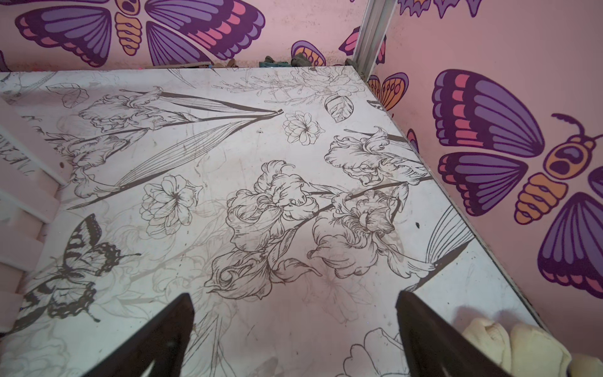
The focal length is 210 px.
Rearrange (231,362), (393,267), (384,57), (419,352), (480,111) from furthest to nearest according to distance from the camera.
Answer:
(384,57) > (480,111) > (393,267) > (231,362) > (419,352)

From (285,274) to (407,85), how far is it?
1.130ft

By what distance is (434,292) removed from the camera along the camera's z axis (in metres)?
0.182

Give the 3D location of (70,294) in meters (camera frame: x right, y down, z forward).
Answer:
(-0.166, 0.075, 0.156)

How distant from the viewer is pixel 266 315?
0.161 meters

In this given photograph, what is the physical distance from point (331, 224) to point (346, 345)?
0.091 meters

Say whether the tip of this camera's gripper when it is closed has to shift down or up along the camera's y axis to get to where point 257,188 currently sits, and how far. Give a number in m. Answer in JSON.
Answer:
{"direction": "up", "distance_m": 0.047}

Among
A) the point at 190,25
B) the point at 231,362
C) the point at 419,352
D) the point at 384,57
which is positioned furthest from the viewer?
the point at 384,57

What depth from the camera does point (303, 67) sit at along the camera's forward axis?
38.3 centimetres

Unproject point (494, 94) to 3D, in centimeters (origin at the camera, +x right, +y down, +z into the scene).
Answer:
(22.0, -9.4, 23.4)

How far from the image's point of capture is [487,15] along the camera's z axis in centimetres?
23.2

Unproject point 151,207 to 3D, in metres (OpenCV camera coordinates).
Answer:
(-0.137, 0.020, 0.201)

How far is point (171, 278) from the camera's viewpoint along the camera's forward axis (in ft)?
0.553

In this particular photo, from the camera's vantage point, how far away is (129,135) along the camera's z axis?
0.251 metres

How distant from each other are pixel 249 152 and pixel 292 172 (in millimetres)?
58

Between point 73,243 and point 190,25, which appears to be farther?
point 190,25

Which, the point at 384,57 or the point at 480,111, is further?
the point at 384,57

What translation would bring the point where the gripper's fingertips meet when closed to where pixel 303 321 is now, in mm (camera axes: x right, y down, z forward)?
(5, 46, 66)

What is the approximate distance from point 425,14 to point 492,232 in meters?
0.292

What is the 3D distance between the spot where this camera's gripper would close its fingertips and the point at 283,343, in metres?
0.080

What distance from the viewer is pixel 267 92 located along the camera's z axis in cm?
32.8

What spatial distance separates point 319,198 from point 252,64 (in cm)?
30.7

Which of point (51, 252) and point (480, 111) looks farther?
point (480, 111)

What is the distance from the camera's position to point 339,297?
173 millimetres

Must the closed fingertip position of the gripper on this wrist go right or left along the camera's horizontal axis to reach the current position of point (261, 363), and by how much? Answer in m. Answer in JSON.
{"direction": "left", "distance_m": 0.024}

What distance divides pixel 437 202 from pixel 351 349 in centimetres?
17.1

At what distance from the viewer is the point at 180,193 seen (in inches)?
8.39
